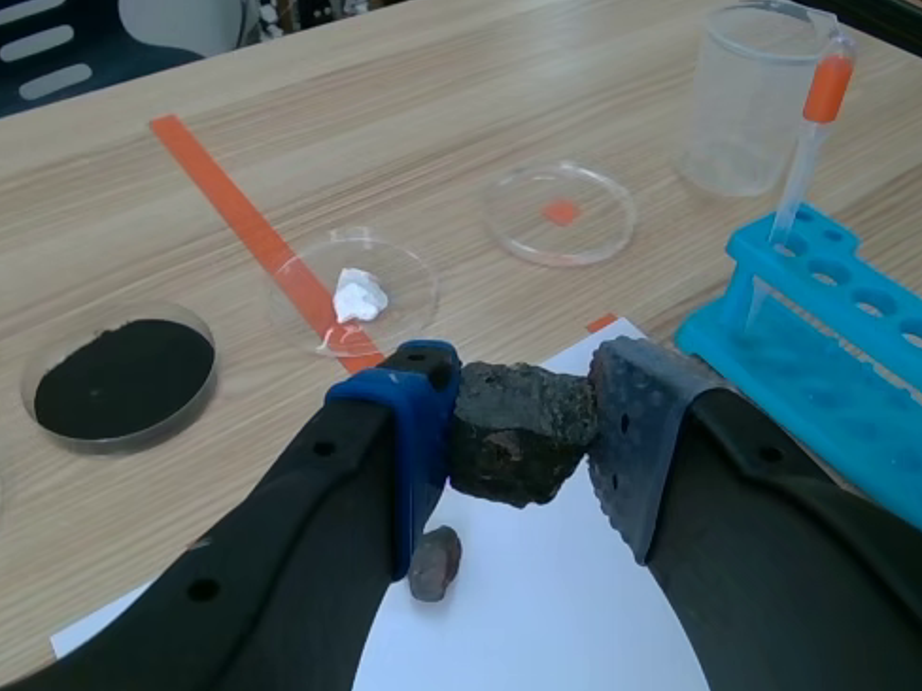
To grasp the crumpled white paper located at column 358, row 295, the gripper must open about 3 centimeters.
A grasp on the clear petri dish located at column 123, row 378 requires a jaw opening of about 9 centimeters.
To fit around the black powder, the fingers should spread 8 centimeters.
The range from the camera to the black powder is 35 centimeters.
